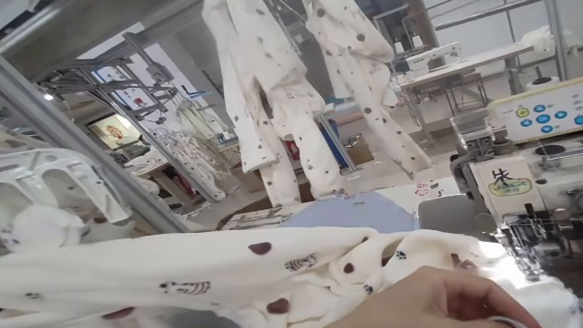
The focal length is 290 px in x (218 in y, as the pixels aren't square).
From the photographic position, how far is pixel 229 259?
14.31 inches

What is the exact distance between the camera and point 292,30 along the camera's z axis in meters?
2.348

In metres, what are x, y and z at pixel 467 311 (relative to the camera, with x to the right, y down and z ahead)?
(0.134, 0.149, 0.206)

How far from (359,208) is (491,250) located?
1.404ft

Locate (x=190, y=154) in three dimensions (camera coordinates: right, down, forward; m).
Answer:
(-1.112, -0.147, 3.366)

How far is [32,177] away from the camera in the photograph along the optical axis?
34.7 centimetres

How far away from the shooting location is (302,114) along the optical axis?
978mm

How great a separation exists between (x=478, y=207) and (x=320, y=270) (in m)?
0.287

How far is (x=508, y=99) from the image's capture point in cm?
26.6

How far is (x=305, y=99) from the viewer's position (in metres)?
1.021

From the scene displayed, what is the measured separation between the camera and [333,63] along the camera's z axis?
3.334ft

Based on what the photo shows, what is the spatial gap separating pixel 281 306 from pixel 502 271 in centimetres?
29.2

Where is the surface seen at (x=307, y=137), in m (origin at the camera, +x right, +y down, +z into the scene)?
(0.057, -0.122, 0.965)

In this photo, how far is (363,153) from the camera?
2.749 meters

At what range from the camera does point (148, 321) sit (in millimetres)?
396

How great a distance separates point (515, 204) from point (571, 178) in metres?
0.054

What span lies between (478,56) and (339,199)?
228.7 cm
